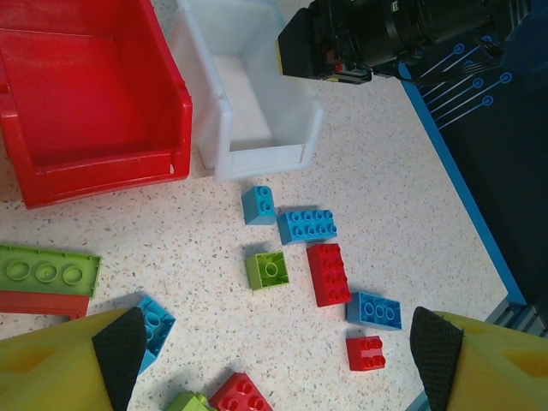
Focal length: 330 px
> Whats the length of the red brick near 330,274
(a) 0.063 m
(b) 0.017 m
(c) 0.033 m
a
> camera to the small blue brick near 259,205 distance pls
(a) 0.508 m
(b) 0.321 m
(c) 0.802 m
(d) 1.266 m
b
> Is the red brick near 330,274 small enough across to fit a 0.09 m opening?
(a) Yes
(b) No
a
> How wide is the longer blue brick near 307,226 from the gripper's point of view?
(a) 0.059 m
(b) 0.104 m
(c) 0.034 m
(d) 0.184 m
c
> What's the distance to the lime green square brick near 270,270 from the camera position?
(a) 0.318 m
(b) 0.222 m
a
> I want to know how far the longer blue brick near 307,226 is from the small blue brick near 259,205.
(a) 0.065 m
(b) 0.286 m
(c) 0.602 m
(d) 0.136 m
a
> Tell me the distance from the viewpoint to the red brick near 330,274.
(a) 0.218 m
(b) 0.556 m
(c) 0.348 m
c
